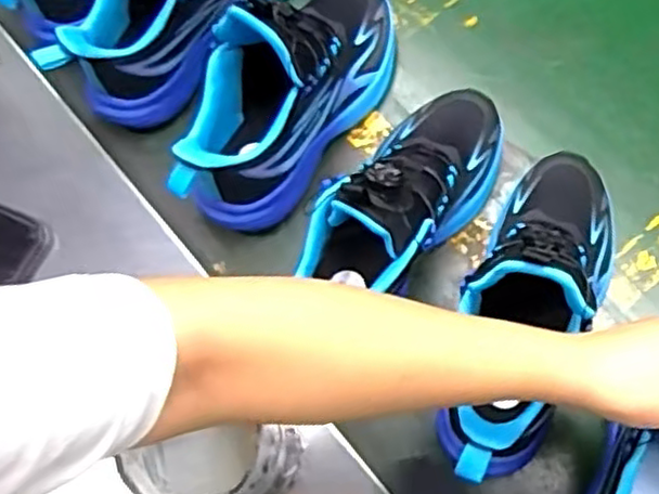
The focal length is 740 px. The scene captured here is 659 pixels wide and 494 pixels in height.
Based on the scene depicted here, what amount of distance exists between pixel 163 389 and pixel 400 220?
0.690ft

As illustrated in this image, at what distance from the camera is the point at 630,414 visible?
0.362 meters

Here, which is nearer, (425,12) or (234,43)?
(234,43)

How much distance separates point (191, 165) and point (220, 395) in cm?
23.4

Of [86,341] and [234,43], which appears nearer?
[86,341]

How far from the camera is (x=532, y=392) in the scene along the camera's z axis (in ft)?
1.182

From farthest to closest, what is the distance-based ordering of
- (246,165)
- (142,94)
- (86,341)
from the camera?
1. (142,94)
2. (246,165)
3. (86,341)

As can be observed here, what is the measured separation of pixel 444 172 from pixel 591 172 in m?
0.113

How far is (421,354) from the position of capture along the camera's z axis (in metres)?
0.339

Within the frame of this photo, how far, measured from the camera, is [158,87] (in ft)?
2.045

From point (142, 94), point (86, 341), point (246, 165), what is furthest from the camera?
point (142, 94)

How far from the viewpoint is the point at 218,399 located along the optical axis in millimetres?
325

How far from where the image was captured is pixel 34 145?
689 mm

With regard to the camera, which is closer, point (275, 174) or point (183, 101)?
point (275, 174)

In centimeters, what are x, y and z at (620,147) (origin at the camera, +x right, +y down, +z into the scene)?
(23.8, -8.1, 57.9)

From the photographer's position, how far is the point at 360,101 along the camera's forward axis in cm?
60.7

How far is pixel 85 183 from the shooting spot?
2.288ft

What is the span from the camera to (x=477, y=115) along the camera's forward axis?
55.4 cm

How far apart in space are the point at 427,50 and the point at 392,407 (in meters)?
0.383

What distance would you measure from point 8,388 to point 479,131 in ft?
1.252

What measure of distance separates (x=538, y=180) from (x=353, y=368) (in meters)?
0.267

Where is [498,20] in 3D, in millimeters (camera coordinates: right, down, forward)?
(150, -202, 638)

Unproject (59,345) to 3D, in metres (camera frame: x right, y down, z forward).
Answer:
(-0.098, 0.036, 0.288)
